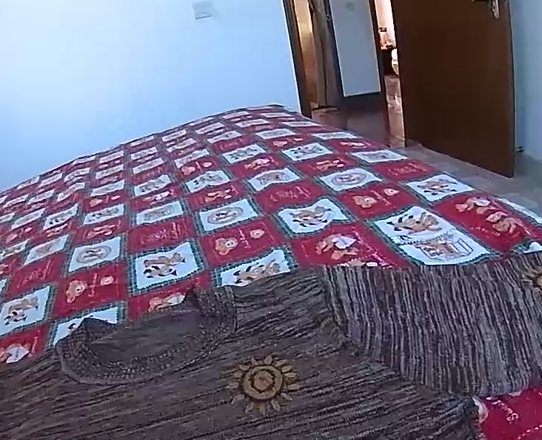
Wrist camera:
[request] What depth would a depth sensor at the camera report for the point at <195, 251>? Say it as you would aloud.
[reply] Five hundred forty-two millimetres
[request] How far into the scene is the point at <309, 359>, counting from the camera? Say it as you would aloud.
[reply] Three hundred twenty-two millimetres
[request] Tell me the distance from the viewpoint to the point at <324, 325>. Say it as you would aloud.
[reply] Three hundred forty-four millimetres
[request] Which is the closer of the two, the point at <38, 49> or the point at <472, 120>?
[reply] The point at <38, 49>
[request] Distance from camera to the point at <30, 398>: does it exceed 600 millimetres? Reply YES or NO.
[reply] NO
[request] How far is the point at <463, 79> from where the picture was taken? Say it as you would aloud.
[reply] Two thousand two hundred ninety millimetres
